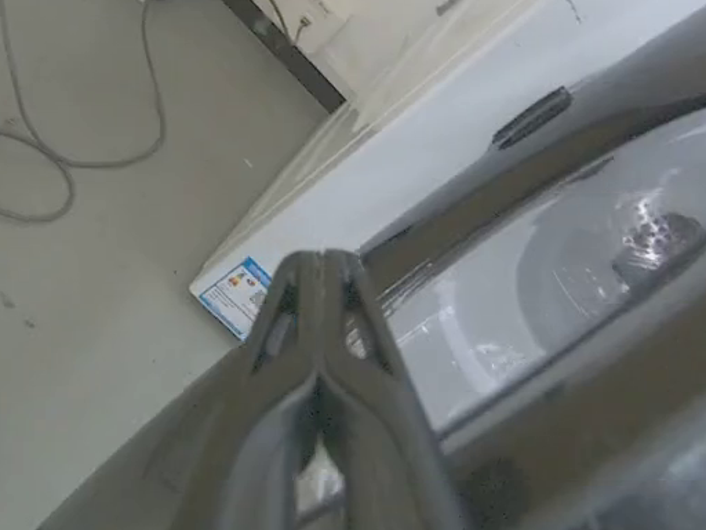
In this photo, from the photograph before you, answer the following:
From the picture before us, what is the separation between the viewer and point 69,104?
2.760 feet

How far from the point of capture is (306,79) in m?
1.194

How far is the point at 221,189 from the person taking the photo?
94.0cm

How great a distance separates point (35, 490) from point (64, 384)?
10.6 cm

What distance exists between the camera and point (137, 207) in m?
0.836

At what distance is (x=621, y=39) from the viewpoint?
1.481ft

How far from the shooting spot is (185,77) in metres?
1.000

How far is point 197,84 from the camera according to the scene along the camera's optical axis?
1.014m

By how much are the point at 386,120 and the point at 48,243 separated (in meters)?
0.411

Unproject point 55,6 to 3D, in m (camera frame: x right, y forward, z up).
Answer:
(-0.413, 0.903, 0.359)

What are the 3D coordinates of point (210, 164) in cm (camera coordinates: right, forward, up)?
(-20.4, 94.9, 14.2)

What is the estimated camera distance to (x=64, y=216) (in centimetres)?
76.4

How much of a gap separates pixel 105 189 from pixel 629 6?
2.040ft

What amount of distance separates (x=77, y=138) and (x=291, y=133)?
0.373 m

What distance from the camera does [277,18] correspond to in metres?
1.147

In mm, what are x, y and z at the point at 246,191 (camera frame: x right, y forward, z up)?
(-157, 973, 107)
